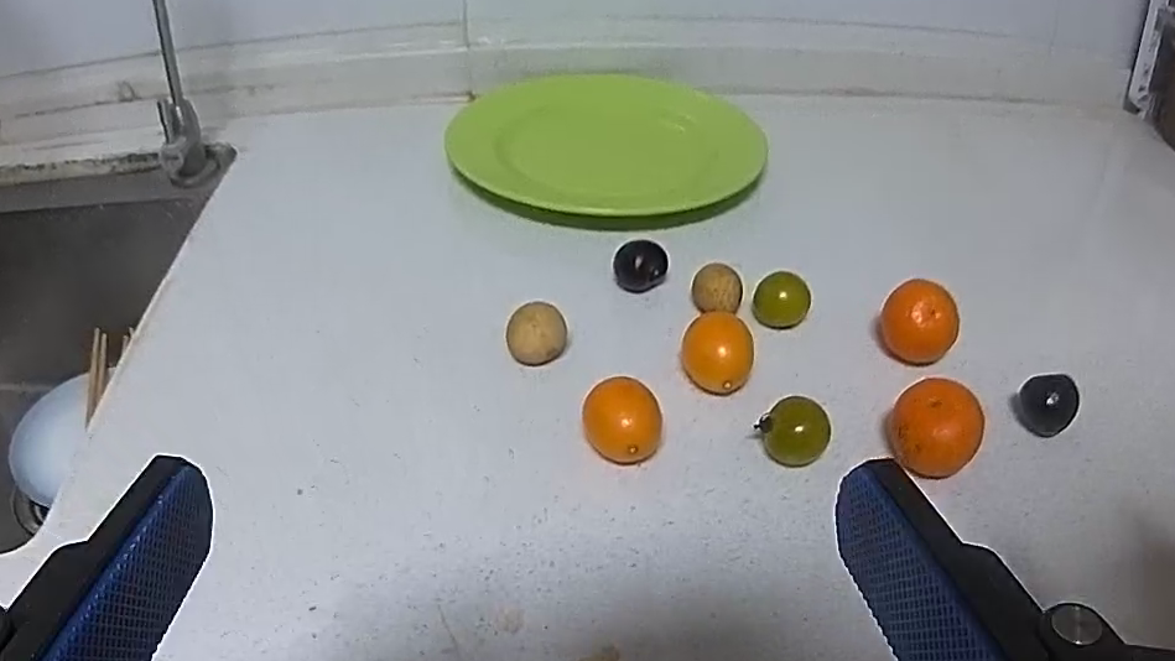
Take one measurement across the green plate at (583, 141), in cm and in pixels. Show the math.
True size ≈ 21.6 cm
Edges: (446, 146), (767, 146)
Size in pixels = 767 − 446 = 321 px
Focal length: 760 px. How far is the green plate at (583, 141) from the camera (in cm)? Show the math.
Depth = focal length × true size / size in pixels = 760 × 21.6 / 321 = 51.1 cm
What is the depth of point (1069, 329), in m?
0.347
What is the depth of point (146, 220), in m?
0.528
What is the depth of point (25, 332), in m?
0.580
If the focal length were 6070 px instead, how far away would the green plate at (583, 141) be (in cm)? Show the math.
Depth = focal length × true size / size in pixels = 6070 × 21.6 / 321 = 408.4 cm
